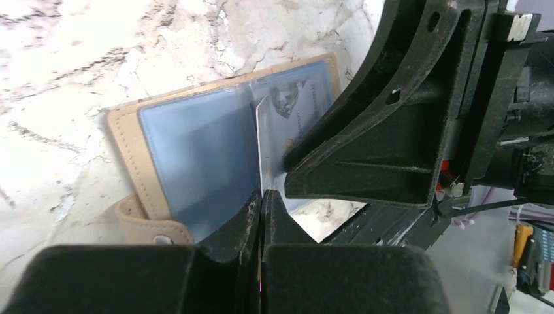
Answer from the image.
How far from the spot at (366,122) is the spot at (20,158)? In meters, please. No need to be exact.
Approx. 0.15m.
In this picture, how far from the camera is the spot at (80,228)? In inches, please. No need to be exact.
Approx. 5in.
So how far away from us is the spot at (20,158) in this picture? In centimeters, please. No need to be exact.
Approx. 11cm.
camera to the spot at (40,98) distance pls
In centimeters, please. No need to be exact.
Approx. 12cm.
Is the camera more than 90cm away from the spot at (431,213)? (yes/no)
No.
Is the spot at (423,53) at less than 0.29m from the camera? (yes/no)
Yes.
